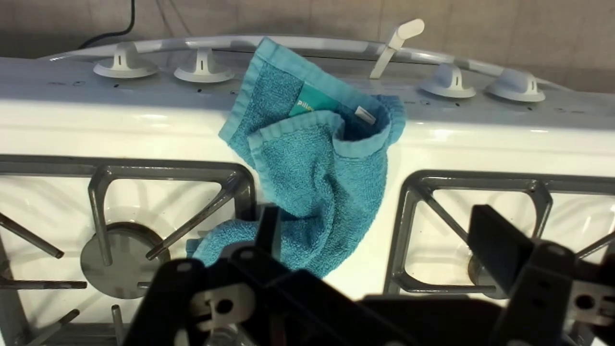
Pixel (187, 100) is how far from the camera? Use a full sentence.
In camera coordinates, pixel (187, 100) has a depth of 0.307 meters.
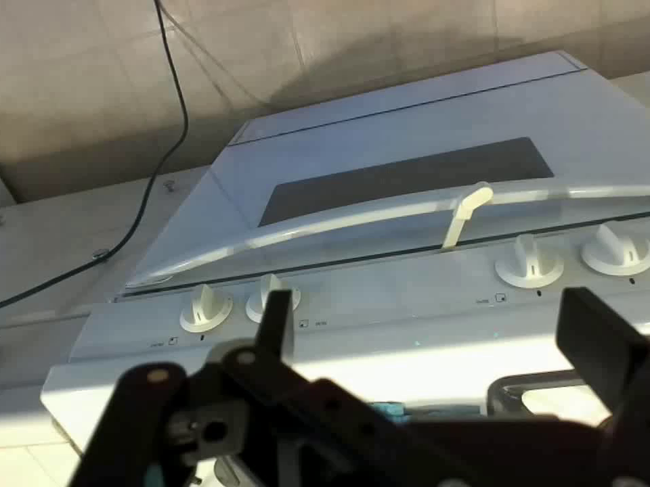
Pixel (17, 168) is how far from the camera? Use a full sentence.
In camera coordinates, pixel (17, 168) has a depth of 1.477 meters.
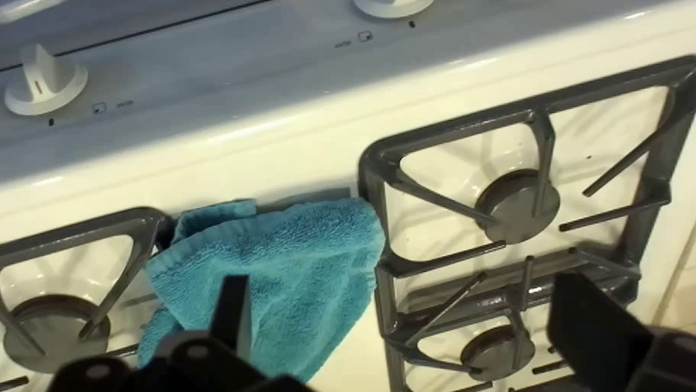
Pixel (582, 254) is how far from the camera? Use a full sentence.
In camera coordinates, pixel (582, 254) has a depth of 0.535 meters.
